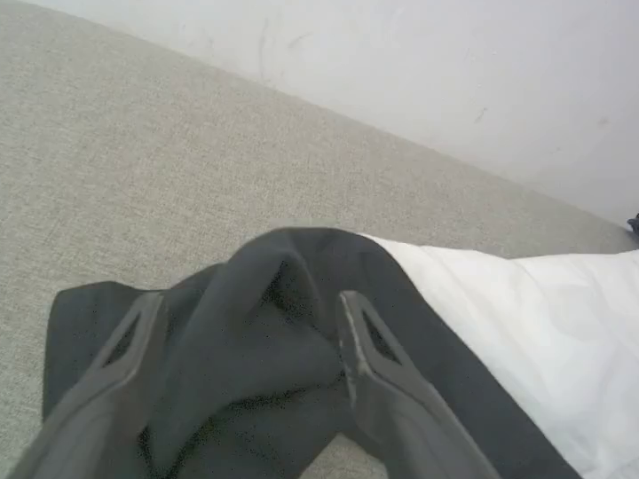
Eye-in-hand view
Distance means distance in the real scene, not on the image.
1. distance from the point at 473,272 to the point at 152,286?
6.2 inches.
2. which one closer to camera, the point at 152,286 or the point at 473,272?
The point at 152,286.
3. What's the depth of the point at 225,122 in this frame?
12.1 inches.
